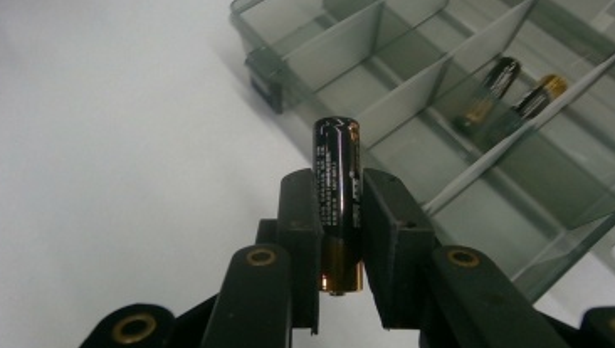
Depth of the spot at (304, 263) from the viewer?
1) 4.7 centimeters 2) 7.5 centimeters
2)

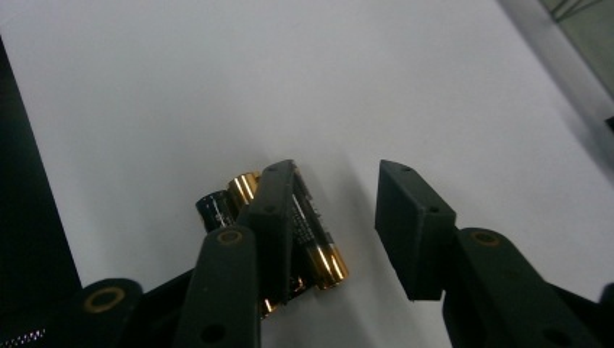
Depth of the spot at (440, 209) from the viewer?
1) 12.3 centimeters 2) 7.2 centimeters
2)

